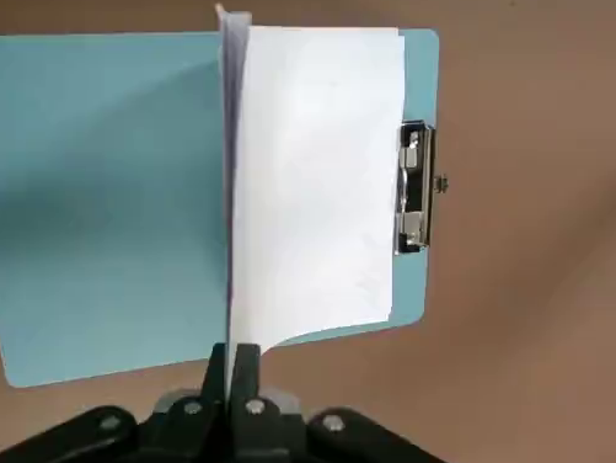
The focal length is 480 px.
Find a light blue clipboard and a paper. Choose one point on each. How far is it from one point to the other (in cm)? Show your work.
Light blue clipboard: at (91, 133), depth: about 29.1 cm
Paper: at (320, 106), depth: about 31.6 cm
Gap in the image plane: about 14.4 cm
Depth gap = 31.6 - 29.1 = 2.5 cm
Straight-line distance = sqrt(gap in the image plane^2 + depth gap^2) = sqrt(14.4^2 + 2.5^2) = 14.6 cm
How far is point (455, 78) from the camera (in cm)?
34.1
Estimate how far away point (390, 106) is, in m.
0.330
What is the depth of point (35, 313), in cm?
31.0
